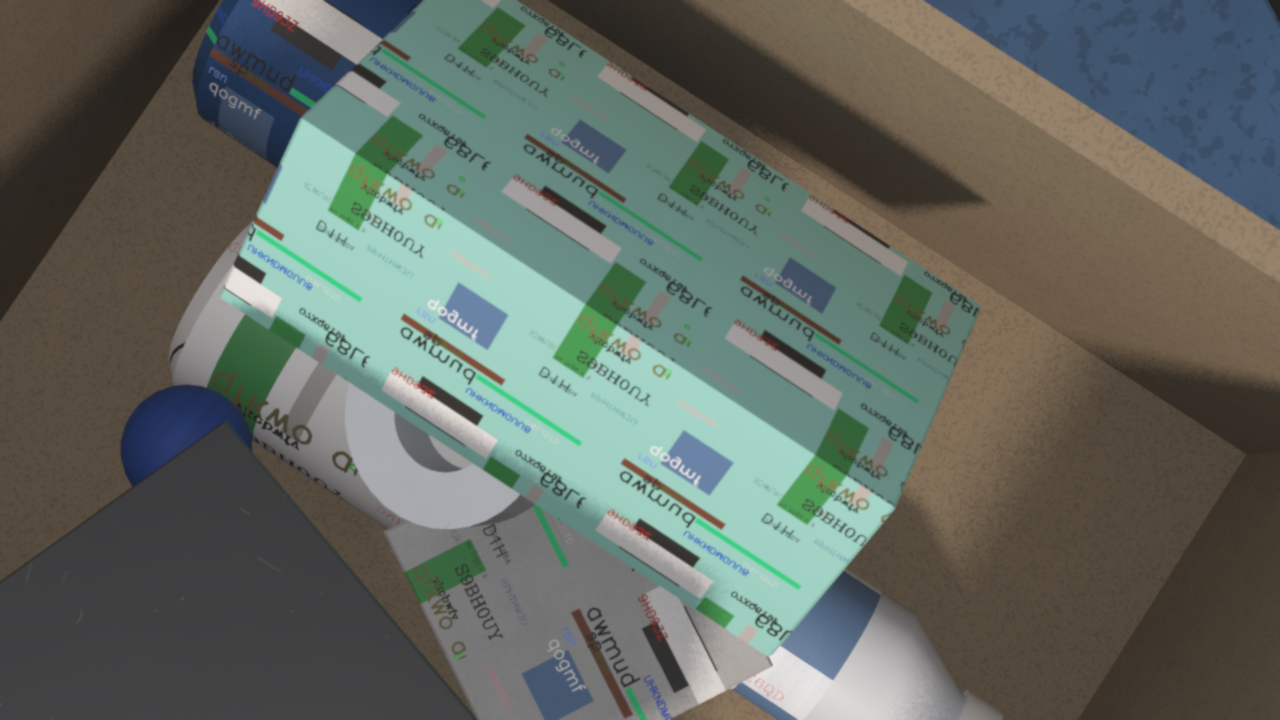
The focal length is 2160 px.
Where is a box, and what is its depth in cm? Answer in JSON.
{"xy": [605, 308], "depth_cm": 51.7}
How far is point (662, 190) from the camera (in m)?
0.559
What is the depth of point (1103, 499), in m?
0.730
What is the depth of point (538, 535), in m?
0.627
